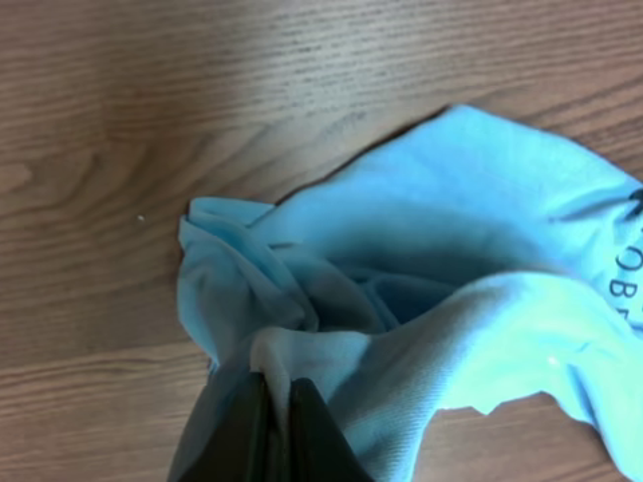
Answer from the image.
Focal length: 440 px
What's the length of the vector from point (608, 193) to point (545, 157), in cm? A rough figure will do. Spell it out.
Four centimetres.
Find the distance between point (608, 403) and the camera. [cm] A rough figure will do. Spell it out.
Twenty-nine centimetres.
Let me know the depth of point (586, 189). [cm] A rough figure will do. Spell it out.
Twenty-six centimetres.
